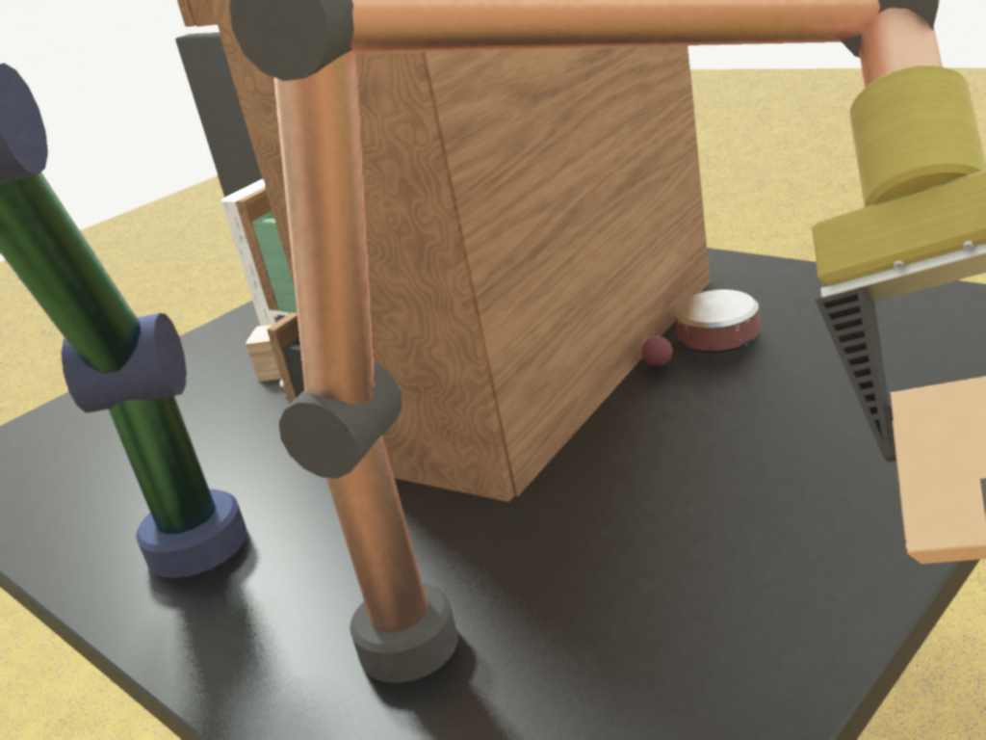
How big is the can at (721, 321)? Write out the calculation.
Real size: about 8.3 cm
Endpoints: (676, 321), (759, 321)
Apparent size = 759 - 676 = 83 px
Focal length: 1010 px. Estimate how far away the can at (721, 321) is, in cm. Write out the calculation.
Distance = focal length * real size / apparent size = 1010 * 8.3 / 83 = 101.0 cm
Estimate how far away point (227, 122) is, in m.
2.504
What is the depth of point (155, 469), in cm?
82.5
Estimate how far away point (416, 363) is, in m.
0.848
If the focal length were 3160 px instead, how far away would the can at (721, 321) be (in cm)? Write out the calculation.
Distance = focal length * real size / apparent size = 3160 * 8.3 / 83 = 316.0 cm
